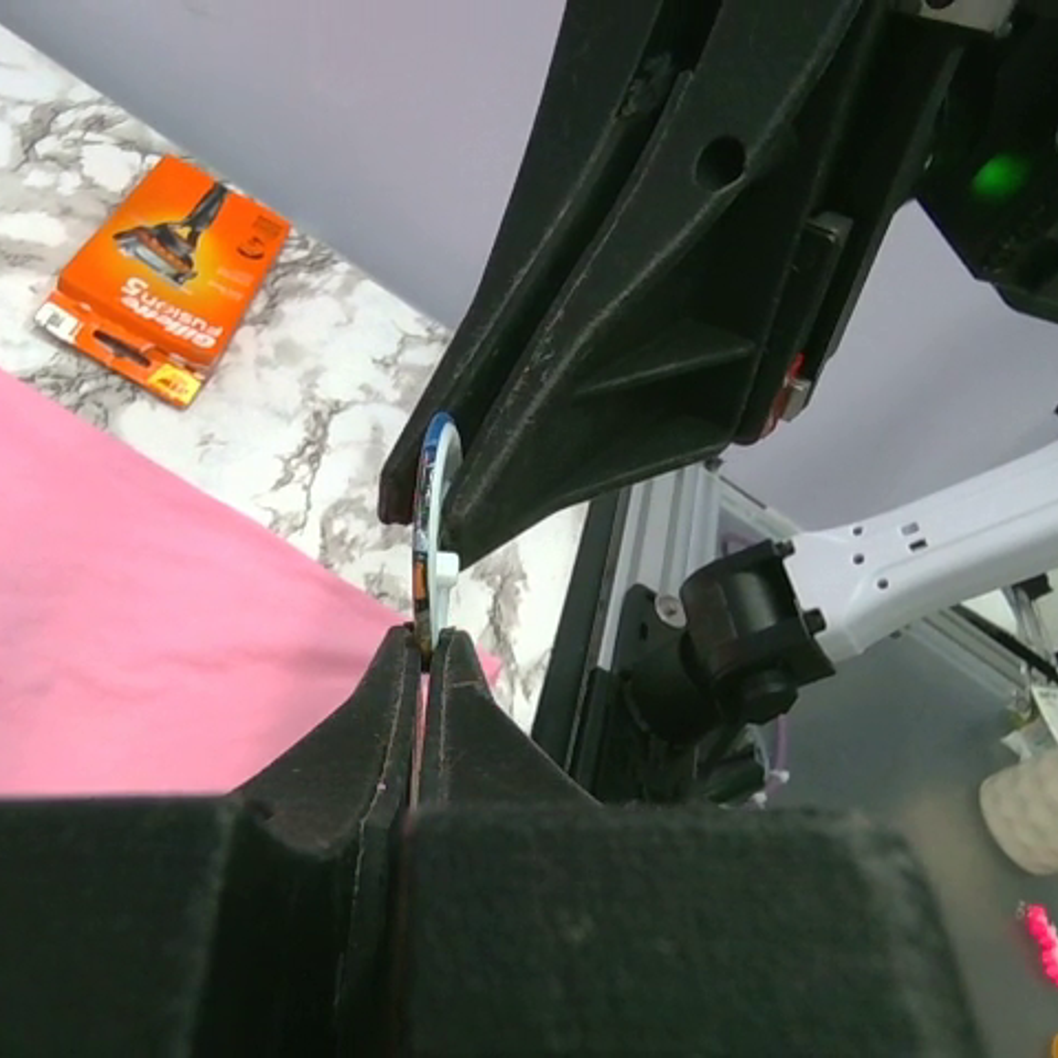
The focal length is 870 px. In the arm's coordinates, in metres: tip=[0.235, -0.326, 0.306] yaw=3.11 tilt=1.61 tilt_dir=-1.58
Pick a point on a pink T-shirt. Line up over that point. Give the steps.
Pink T-shirt: pixel (7, 607)
Going straight down, the gripper lands at: (98, 1012)
Error right in the picture: about -0.087 m
Error up in the picture: about 0.160 m
Picture right, in the arm's axes = (cos(yaw), sin(yaw)) = (cos(3.11), sin(3.11)) = (-1.000, 0.032)
Picture up, in the arm's axes = (-sin(yaw), cos(yaw)) = (-0.032, -1.000)
Move = error right * picture right + error up * picture up = -0.087 * (-1.000, 0.032) + 0.160 * (-0.032, -1.000) = (0.082, -0.163) m
Target = tip + move = (0.235, -0.326) + (0.082, -0.163) = (0.317, -0.489) m
Length of the move = sqrt(0.082^2 + (-0.163)^2) = 0.182 m
Lined up before the move (within 0.02 m)? 0.182 >= 0.02, so no
